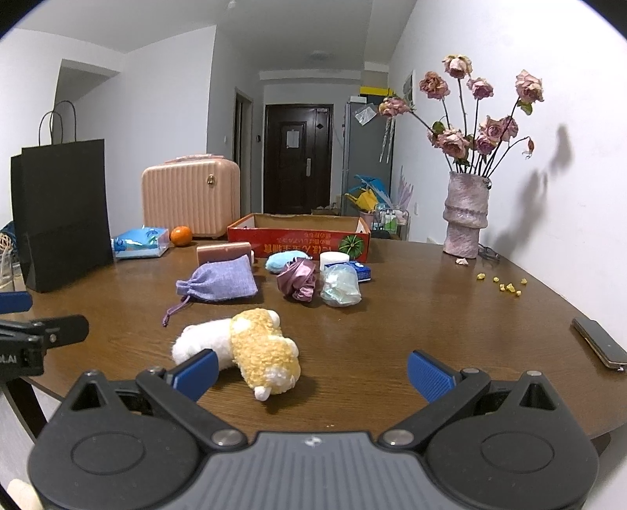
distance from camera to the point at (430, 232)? 173.3 centimeters
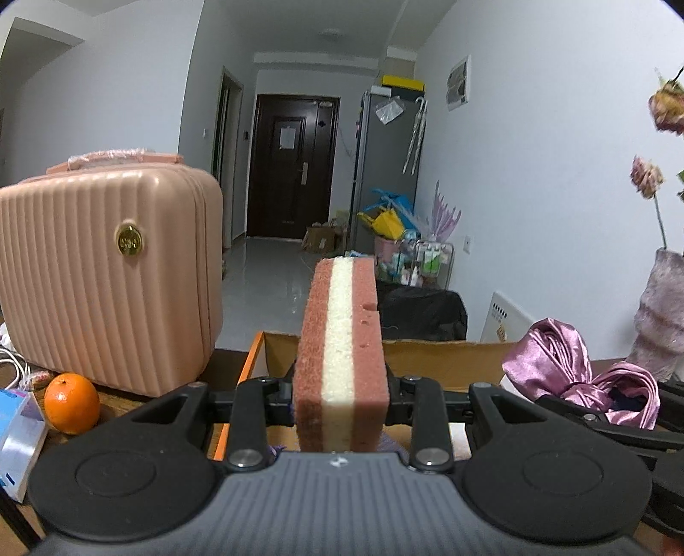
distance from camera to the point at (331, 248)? 409.3 centimeters
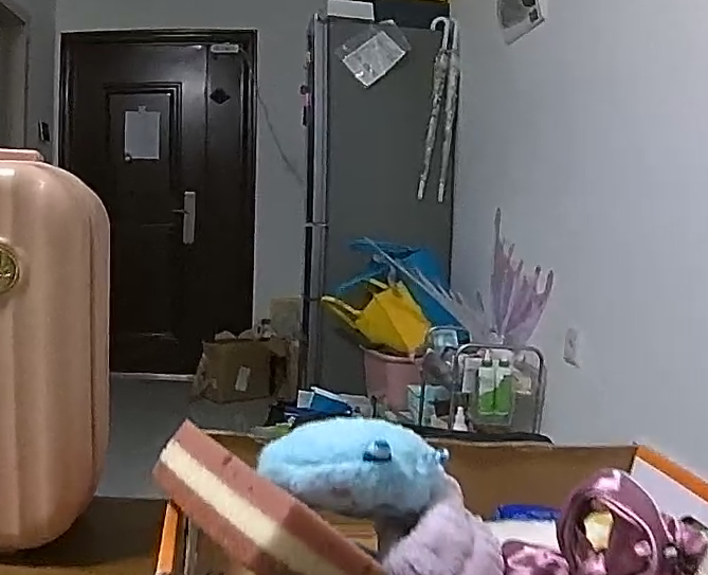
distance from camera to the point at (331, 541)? 30.2 centimeters
